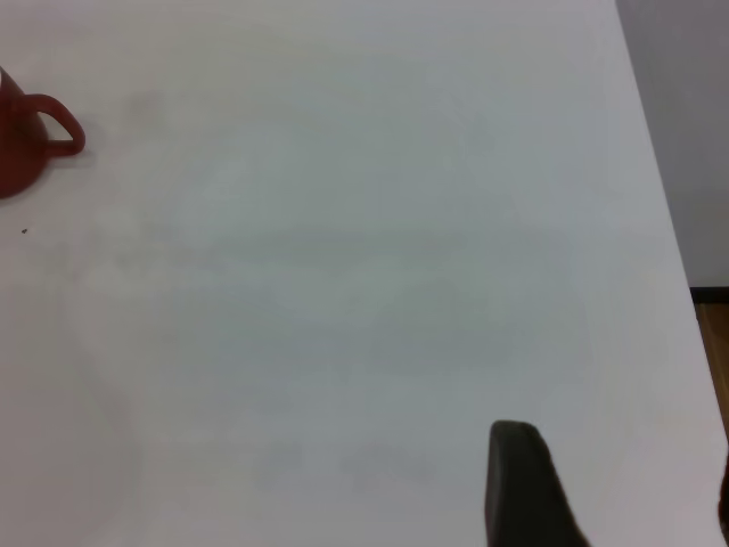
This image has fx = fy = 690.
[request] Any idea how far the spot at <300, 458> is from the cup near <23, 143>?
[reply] Approximately 0.334 metres.
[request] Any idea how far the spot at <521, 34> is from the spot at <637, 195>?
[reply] Approximately 0.211 metres.
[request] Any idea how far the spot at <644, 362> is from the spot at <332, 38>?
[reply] Approximately 0.417 metres.
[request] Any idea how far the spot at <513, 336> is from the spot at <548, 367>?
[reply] Approximately 0.034 metres.
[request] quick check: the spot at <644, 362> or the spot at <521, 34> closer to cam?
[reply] The spot at <644, 362>.
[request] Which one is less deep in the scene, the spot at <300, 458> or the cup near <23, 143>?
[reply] The spot at <300, 458>.
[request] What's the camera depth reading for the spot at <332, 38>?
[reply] Approximately 0.686 metres.
